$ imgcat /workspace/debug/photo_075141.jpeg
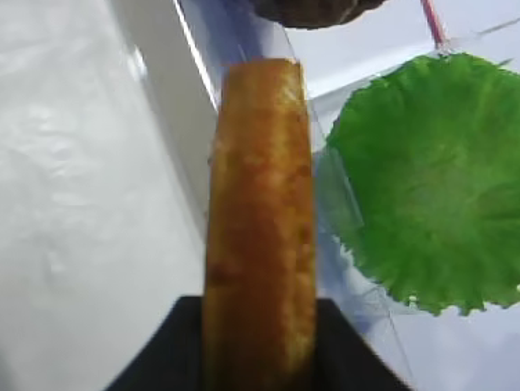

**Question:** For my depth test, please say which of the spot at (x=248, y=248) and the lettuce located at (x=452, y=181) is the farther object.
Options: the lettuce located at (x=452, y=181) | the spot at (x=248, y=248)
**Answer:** the lettuce located at (x=452, y=181)

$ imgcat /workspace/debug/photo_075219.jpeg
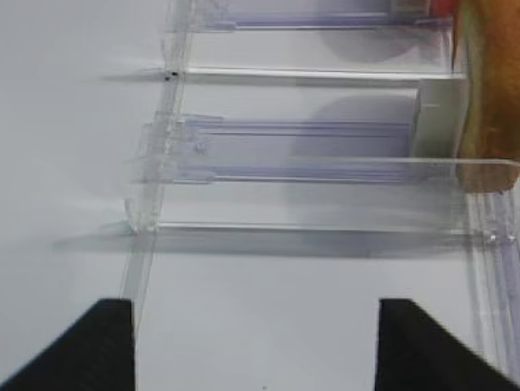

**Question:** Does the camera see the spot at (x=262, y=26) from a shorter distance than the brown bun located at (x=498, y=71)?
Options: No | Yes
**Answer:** No

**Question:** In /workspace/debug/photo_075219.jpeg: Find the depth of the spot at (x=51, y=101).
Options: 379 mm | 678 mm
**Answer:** 379 mm

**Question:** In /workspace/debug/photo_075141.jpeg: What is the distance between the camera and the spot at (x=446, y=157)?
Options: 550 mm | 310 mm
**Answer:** 310 mm

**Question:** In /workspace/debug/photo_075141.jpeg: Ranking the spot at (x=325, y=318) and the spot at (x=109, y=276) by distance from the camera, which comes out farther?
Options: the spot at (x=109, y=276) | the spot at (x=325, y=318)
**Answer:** the spot at (x=109, y=276)

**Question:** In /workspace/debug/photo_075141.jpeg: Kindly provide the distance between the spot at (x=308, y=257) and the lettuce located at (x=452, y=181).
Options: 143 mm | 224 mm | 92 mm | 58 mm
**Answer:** 224 mm

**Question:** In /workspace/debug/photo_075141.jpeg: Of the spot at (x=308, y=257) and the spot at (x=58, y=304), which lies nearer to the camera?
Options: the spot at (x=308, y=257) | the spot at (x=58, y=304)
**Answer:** the spot at (x=308, y=257)

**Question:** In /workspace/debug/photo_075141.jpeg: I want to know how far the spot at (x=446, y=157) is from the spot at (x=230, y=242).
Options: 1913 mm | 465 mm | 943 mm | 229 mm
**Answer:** 229 mm

